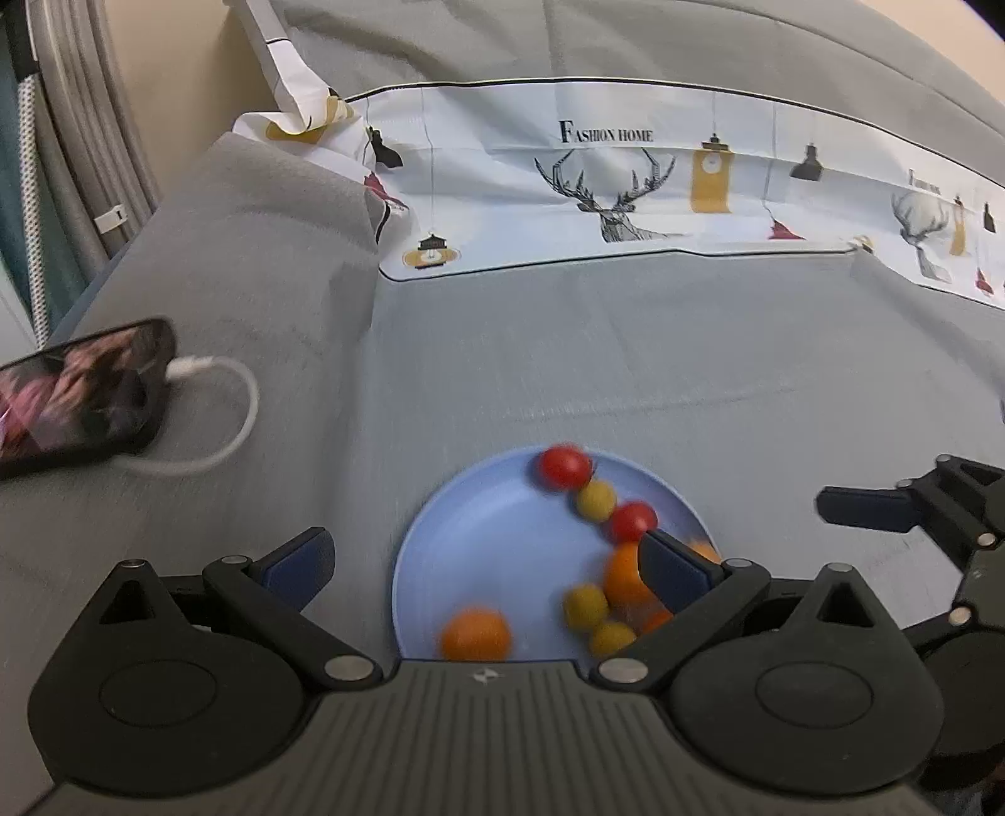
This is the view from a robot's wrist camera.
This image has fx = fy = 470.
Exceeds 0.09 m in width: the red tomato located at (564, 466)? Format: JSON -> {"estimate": false}
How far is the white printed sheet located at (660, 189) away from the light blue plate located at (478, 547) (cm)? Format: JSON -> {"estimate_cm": 51.5}
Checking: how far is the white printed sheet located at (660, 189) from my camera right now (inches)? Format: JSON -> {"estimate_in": 21.0}
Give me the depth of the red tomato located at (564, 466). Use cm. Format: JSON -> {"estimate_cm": 29.2}
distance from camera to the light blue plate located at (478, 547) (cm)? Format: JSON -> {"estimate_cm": 27.6}
